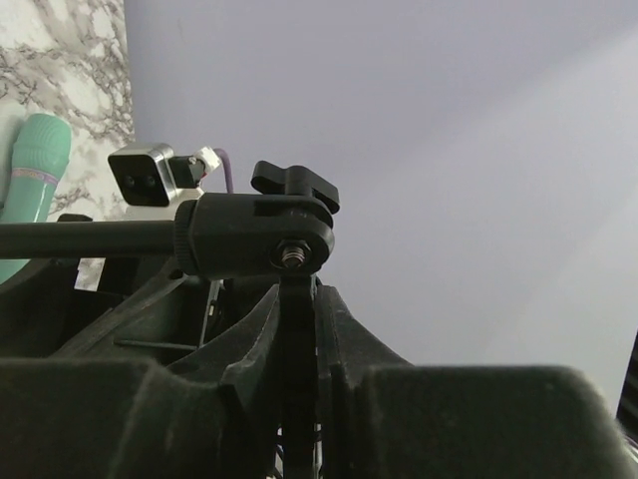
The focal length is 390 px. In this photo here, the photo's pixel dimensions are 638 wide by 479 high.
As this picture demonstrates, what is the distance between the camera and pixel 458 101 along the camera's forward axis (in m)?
0.668

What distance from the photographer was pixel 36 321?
0.764 feet

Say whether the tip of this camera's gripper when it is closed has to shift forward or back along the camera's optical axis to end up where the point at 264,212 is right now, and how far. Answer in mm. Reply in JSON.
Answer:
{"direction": "back", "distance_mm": 41}

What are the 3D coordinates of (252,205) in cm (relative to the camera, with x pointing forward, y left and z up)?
(10.8, 1.9, 1.1)

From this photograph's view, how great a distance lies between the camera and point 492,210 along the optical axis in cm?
71.4

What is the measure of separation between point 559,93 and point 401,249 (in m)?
0.379

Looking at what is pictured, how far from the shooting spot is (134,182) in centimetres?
28.0

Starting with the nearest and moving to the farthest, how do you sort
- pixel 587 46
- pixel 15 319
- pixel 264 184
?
pixel 264 184 < pixel 15 319 < pixel 587 46

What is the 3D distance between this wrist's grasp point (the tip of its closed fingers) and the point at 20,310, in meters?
0.184

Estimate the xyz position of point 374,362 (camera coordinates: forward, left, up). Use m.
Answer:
(0.075, -0.010, -0.023)

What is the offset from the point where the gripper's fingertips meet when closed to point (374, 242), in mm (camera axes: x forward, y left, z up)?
(582, -105, 21)

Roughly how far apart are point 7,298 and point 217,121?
1.706ft

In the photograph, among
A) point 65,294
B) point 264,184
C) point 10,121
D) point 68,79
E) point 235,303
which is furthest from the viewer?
point 68,79

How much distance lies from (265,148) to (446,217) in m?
0.350

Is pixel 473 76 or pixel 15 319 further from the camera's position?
pixel 473 76

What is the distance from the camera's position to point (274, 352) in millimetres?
97

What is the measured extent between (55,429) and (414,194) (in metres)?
0.711

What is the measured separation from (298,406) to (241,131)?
0.632m

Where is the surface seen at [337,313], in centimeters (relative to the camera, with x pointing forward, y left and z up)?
(10.7, -0.4, -1.9)

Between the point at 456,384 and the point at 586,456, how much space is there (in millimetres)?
10

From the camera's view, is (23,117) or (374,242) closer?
(23,117)

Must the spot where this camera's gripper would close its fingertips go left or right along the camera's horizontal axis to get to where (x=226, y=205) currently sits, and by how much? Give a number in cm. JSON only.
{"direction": "left", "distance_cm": 2.0}

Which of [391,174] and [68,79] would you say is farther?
[391,174]

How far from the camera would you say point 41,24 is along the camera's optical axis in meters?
0.414

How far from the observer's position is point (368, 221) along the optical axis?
721mm

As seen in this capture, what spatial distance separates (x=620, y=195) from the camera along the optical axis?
2.324 ft

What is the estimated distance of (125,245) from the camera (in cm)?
11.1
